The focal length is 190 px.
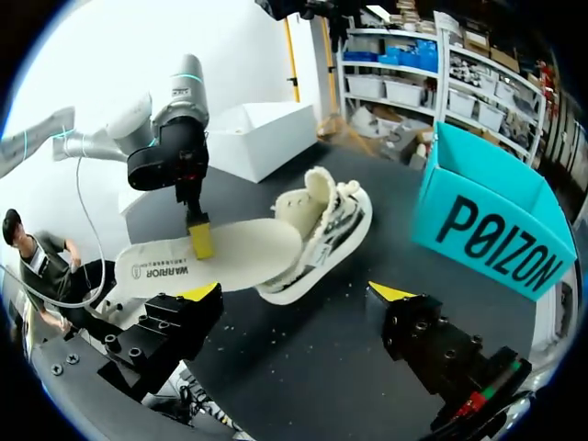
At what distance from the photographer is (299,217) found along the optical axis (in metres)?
0.296

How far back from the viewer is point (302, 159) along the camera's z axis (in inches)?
22.21

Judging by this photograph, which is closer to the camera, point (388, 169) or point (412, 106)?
point (388, 169)

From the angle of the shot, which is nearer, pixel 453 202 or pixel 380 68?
pixel 453 202

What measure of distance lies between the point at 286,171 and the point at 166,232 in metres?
0.363

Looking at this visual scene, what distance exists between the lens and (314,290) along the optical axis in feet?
0.909

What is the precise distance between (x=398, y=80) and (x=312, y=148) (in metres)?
1.810

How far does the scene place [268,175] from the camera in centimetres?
52.5

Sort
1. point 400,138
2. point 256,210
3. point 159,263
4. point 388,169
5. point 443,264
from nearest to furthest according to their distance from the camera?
point 159,263 < point 443,264 < point 256,210 < point 388,169 < point 400,138

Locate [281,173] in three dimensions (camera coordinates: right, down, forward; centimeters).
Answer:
(-3.5, -12.2, 52.2)

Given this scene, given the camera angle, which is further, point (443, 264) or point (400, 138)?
point (400, 138)

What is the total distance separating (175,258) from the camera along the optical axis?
0.187 m

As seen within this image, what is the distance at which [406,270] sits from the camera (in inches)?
10.71

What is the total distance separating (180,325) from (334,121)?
244.7 cm

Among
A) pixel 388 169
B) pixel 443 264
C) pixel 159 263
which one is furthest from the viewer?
pixel 388 169

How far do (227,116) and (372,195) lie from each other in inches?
26.26

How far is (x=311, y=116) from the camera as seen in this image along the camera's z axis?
1.853 feet

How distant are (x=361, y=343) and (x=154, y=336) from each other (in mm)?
247

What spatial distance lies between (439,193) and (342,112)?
2347 millimetres

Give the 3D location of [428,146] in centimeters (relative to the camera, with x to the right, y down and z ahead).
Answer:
(126.8, -67.1, 142.2)

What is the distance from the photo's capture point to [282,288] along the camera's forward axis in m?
0.244

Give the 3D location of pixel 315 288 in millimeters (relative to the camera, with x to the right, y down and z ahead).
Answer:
(32, 107, 280)

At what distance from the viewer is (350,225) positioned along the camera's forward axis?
0.965 feet
